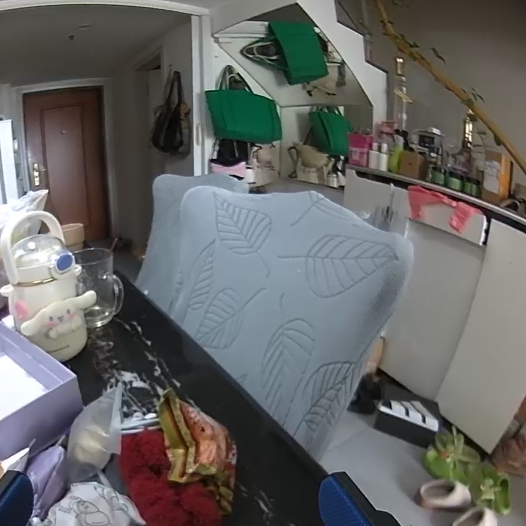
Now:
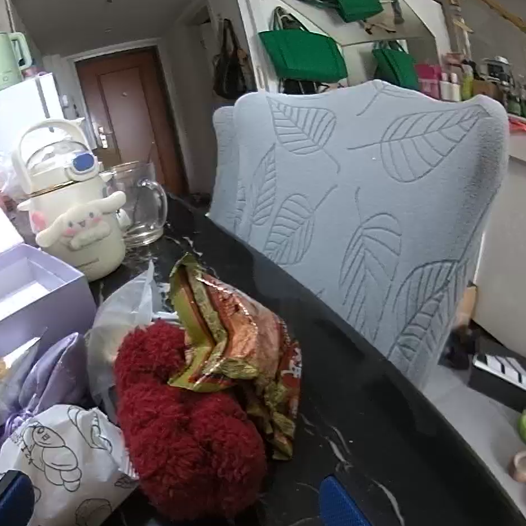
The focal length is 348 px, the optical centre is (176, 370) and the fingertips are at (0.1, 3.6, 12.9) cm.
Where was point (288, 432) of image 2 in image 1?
[229, 498]
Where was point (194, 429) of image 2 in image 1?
[183, 504]
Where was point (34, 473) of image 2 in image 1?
out of view
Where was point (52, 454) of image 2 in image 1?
[92, 516]
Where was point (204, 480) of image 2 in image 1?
out of view
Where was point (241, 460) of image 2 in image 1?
[210, 519]
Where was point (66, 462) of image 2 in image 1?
[102, 520]
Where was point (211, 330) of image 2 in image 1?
[185, 440]
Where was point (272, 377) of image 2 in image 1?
[222, 469]
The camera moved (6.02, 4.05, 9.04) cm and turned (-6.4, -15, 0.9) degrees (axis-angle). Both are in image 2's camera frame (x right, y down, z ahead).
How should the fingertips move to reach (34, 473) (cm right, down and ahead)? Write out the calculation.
In image 1: out of view, so can't triangulate
Depth by eye ~ 13.0 cm
Right of the camera ~ -5.9 cm
Down from the camera ~ 4.2 cm
Offset = (right, down, depth) - fingertips = (-5.9, 4.2, 13.0) - (0.1, 3.6, 12.9) = (-6.0, 0.6, 0.1) cm
Would closing now pinch that exact spot? no
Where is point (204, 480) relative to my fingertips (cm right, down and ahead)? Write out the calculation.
In image 1: out of view, so can't triangulate
Depth by eye ~ 12.1 cm
Right of the camera ~ 1.0 cm
Down from the camera ~ 4.0 cm
Offset = (right, down, depth) - fingertips = (1.0, 4.0, 12.1) - (0.1, 3.6, 12.9) = (0.9, 0.4, -0.8) cm
Would closing now pinch that exact spot? yes
